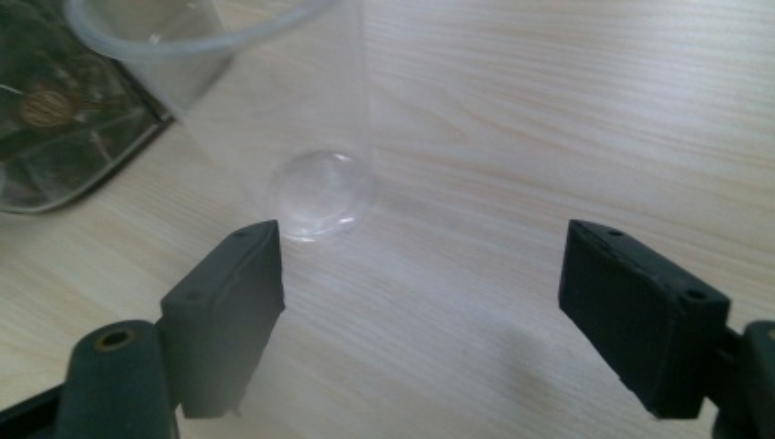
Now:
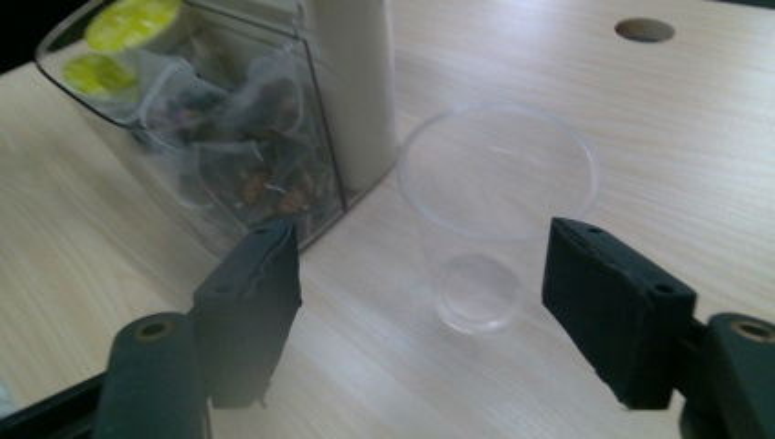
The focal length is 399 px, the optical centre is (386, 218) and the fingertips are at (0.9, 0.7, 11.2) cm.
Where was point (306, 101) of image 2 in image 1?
out of view
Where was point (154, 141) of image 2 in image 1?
out of view
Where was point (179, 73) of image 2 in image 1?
out of view
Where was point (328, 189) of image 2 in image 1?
[112, 92]
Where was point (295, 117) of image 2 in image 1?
out of view
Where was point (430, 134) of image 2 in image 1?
out of view
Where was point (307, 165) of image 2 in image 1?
[57, 55]
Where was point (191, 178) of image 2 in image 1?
out of view
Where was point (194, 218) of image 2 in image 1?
out of view
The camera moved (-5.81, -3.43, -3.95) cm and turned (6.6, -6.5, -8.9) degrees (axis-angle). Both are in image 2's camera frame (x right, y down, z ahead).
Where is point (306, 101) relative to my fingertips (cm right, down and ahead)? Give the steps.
In image 1: out of view, so can't triangulate
Depth by eye ~ 19.1 cm
Right of the camera = (x - centre x) * depth / focal length = (306 - 386) * 19.1 / 399 = -3.8 cm
Down from the camera = (y - centre y) * depth / focal length = (101 - 218) * 19.1 / 399 = -5.6 cm
Offset = (right, down, depth) - fingertips = (-3.8, -5.6, 19.1) - (0.9, 0.7, 11.2) = (-4.7, -6.3, 7.9) cm
Is that point where the fingertips would close? no
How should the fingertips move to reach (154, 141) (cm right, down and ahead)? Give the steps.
In image 1: out of view, so can't triangulate
Depth by eye ~ 16.1 cm
Right of the camera = (x - centre x) * depth / focal length = (154 - 386) * 16.1 / 399 = -9.4 cm
Down from the camera = (y - centre y) * depth / focal length = (141 - 218) * 16.1 / 399 = -3.1 cm
Offset = (right, down, depth) - fingertips = (-9.4, -3.1, 16.1) - (0.9, 0.7, 11.2) = (-10.3, -3.8, 4.9) cm
Is that point where the fingertips would close? no
